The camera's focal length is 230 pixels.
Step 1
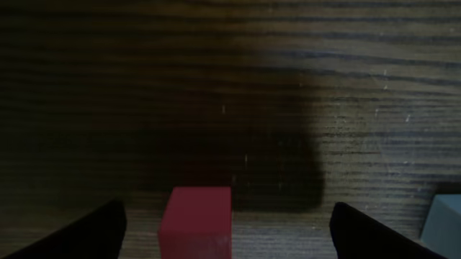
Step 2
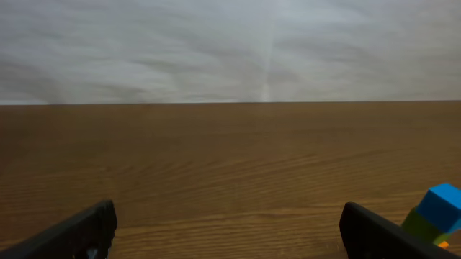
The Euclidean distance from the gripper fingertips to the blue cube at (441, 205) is 8.5 inches.
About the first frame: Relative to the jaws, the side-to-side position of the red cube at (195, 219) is 0.4 inches left.
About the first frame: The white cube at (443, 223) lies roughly 3.6 inches from the fingertips.
